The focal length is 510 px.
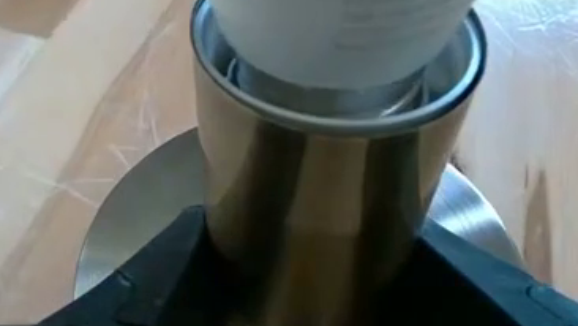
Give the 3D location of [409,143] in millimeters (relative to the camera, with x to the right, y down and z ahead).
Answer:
(15, -2, 64)

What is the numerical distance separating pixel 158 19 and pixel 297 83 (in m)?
0.17

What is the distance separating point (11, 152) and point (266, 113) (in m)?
0.15

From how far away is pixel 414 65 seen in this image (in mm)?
62

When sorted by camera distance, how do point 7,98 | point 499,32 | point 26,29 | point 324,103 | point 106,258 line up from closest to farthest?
point 324,103, point 106,258, point 7,98, point 26,29, point 499,32

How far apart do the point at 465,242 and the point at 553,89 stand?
0.15 metres

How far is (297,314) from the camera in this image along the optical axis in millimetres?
91

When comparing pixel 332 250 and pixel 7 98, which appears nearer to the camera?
pixel 332 250

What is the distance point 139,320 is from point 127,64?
0.16 metres

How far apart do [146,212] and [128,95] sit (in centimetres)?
7.4

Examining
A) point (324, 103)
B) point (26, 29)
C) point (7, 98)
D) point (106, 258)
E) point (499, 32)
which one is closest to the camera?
point (324, 103)

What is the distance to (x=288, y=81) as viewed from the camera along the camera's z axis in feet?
0.20

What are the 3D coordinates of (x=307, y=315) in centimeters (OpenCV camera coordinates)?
(0.3, 2.7, 9.1)

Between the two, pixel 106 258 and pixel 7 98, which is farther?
pixel 7 98

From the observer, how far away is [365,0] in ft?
0.17

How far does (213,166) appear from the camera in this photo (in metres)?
0.08

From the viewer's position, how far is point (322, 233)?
7.4 cm

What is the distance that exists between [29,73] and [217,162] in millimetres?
157

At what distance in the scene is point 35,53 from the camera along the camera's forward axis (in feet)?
0.66

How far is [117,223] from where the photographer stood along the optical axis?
0.435ft

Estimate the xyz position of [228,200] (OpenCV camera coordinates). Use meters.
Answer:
(-0.009, 0.006, 0.077)

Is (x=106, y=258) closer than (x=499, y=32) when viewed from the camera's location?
Yes

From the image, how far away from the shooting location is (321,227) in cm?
7.3
